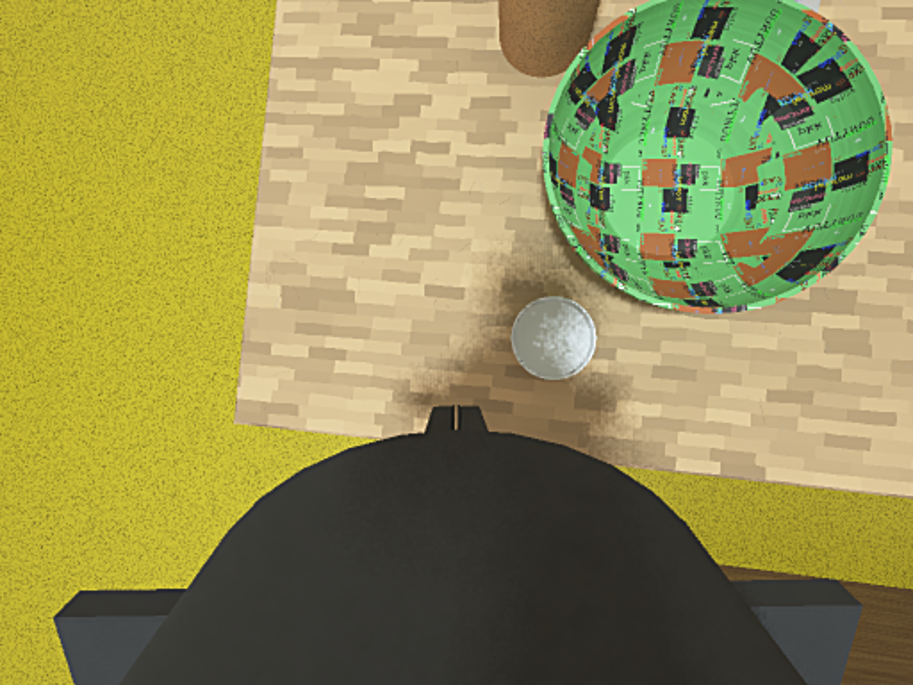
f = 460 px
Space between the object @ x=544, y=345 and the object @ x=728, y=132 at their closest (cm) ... 3.3 centimetres
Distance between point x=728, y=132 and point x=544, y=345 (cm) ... 17.9 centimetres
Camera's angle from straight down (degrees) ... 6°
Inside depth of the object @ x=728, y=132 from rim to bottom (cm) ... 6.4 centimetres
